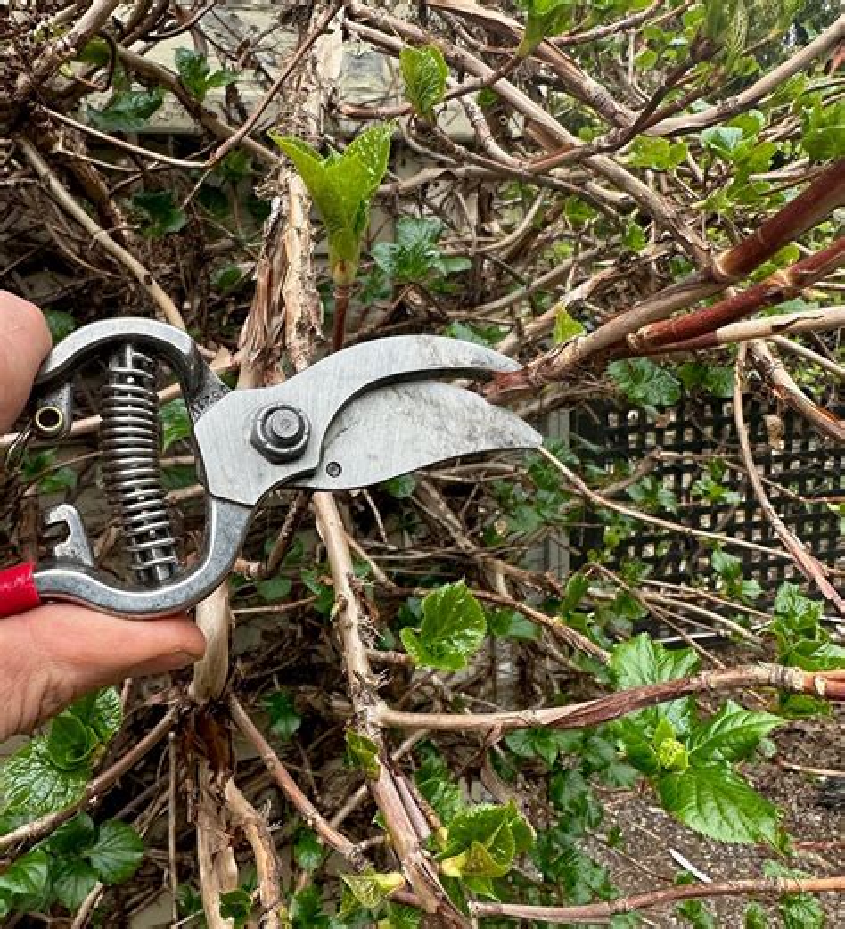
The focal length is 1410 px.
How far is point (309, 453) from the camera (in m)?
0.344
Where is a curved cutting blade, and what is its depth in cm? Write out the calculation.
Position in the image: (412, 434)
Edge pixels: (293, 482), (517, 416)
Size in the image = sqrt((517 - 293)^2 + (482 - 416)^2) = 234 px
True size: about 5.7 cm
Distance = focal length * true size / size in the image = 1410 * 5.7 / 234 = 34.3 cm
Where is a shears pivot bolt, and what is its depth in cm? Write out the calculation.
Position in the image: (280, 432)
Edge pixels: (271, 460), (287, 405)
Size in the image = sqrt((287 - 271)^2 + (460 - 405)^2) = 57 px
True size: about 1.4 cm
Distance = focal length * true size / size in the image = 1410 * 1.4 / 57 = 34.6 cm
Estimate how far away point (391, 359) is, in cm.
34.3
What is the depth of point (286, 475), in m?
0.344
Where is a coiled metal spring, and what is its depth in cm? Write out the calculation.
Position in the image: (136, 464)
Edge pixels: (122, 346), (152, 580)
Size in the image = sqrt((152 - 122)^2 + (580 - 346)^2) = 236 px
True size: about 5.5 cm
Distance = focal length * true size / size in the image = 1410 * 5.5 / 236 = 32.9 cm
